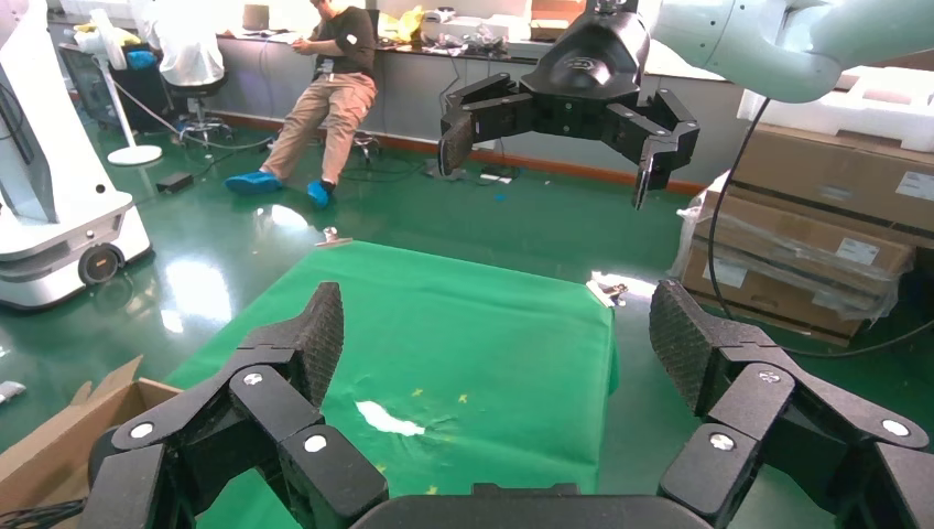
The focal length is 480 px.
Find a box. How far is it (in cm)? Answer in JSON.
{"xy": [847, 181], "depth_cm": 163.3}
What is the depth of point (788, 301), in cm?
189.7
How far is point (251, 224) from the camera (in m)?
2.60
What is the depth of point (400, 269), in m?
0.91
